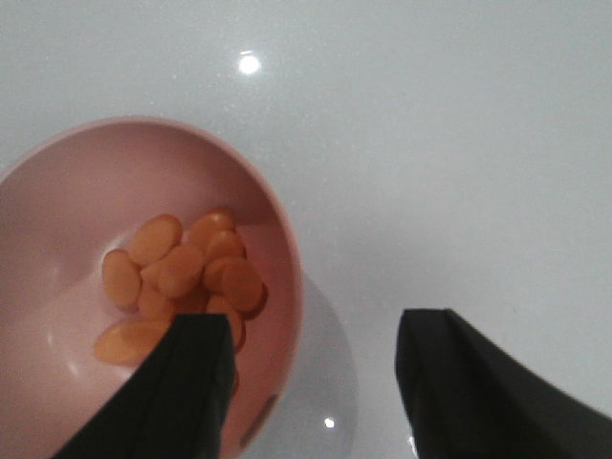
Measure the straight-line distance from point 159,242 to point 72,361. (Unit: cm) 6.2 cm
Tell me which of point 215,159 and point 189,68 is more distant from the lens. point 189,68
Find the distance between point 231,48 and point 189,68. (Unit: cm) 2.5 cm
Depth estimate for point 159,242, please. (Unit: cm) 21.7 cm
Point 72,361 — depth in cm? 20.6 cm
What's the z-distance of point 556,120 from the camera in cm? 22.7 cm
Please tell me the depth of point 231,48 as seen from the camera. (Unit: cm) 25.2 cm
Quick one: depth of point 113,352 in cm? 20.8 cm
